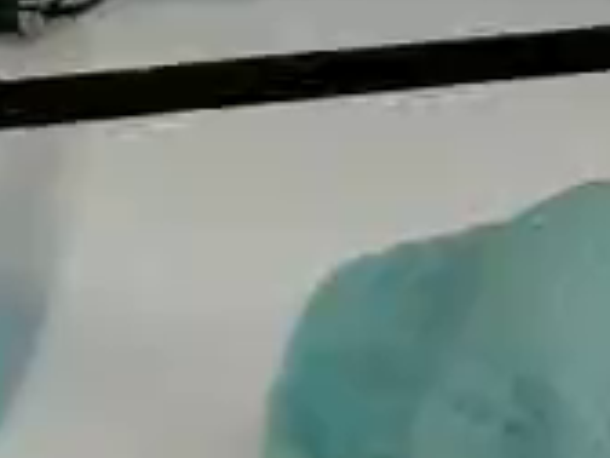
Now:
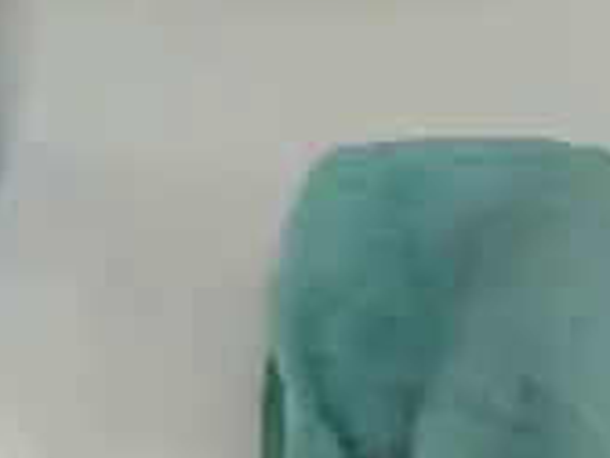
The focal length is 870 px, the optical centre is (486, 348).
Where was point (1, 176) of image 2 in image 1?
[45, 341]
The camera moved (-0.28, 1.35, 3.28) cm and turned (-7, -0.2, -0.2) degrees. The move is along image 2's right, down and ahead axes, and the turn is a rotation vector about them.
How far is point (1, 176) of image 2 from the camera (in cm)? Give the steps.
Match in image 1: (45, 341)
Lens distortion: small
With the camera's turn undone = (45, 341) rotated by (7, 0.2, 0.2) degrees = (45, 233)
Disparity in y = 233 − 176 = 57 px
Pixels from centre = 233 − 348 = -115 px
Depth = (focal length × move down − pixels from centre × move ahead) / disparity = (870 × 1.35 − (-115) × 3.28) / 57 = (1174.5 − (-377.2)) / 57 = 1551.7 / 57 = 27.2 cm
